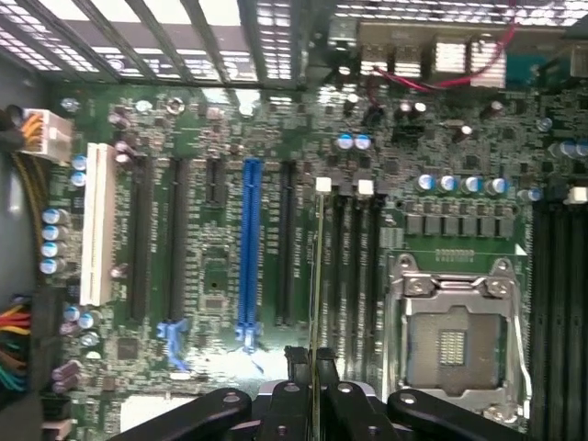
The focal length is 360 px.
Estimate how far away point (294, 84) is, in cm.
20.0
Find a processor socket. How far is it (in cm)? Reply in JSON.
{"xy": [455, 340], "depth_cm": 20.0}
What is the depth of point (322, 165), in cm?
20.4
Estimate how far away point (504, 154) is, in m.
0.205
